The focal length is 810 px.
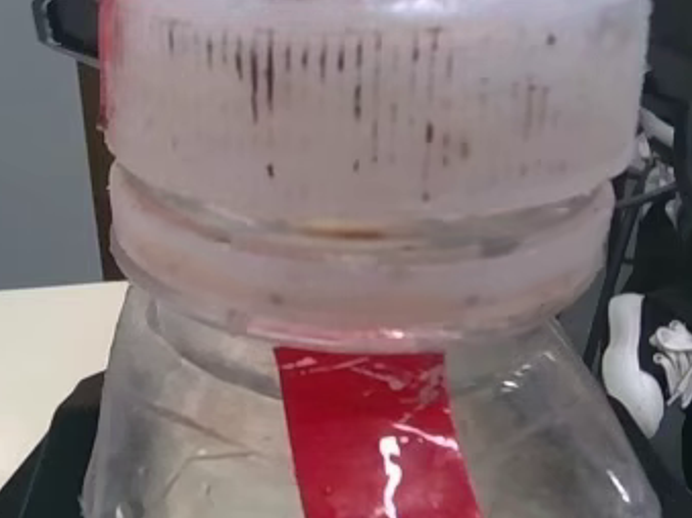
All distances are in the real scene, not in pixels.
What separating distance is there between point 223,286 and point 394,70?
0.019 metres

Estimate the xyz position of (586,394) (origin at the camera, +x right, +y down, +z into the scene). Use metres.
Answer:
(0.020, 0.011, 0.069)

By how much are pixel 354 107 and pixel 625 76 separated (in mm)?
21

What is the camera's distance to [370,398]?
0.198 ft

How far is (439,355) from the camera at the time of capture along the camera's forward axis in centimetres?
6.2

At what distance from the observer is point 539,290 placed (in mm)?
62

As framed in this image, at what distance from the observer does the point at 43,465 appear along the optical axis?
0.067m

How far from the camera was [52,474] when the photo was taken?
66 millimetres

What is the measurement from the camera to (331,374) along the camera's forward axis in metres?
0.060

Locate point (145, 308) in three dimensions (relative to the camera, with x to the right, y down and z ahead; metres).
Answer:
(-0.017, 0.004, 0.066)

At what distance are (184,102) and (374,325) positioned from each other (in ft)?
0.068

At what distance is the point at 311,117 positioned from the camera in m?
0.055

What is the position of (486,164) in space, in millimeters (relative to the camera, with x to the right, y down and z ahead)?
(10, -6, 58)

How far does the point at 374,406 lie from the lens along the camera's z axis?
60 mm

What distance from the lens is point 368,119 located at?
5.5 centimetres
